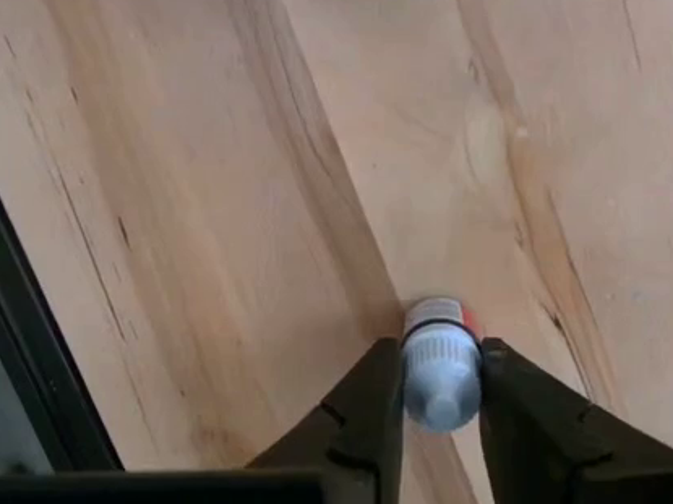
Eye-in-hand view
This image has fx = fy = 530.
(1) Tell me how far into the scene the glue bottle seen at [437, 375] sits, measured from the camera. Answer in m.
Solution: 0.091
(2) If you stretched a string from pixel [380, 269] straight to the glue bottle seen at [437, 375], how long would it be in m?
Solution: 0.044
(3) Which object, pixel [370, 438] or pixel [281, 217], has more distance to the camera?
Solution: pixel [281, 217]
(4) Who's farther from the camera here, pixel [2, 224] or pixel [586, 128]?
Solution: pixel [2, 224]
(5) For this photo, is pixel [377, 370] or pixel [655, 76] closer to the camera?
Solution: pixel [377, 370]
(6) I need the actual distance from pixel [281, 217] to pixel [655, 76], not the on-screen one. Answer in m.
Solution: 0.093
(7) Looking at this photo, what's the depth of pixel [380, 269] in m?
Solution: 0.131
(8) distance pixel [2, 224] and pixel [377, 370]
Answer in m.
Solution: 0.123
